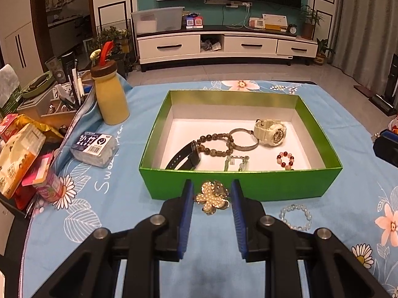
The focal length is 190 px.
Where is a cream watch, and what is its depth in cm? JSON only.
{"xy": [270, 132], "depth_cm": 33.0}
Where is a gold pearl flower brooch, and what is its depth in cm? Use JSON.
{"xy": [211, 198], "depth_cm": 11.6}
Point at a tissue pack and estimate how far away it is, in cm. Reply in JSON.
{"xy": [94, 149], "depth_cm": 29.5}
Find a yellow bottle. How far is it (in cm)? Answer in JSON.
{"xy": [111, 95], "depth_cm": 36.4}
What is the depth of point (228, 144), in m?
0.344
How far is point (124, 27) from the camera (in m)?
1.622
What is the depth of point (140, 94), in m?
0.497
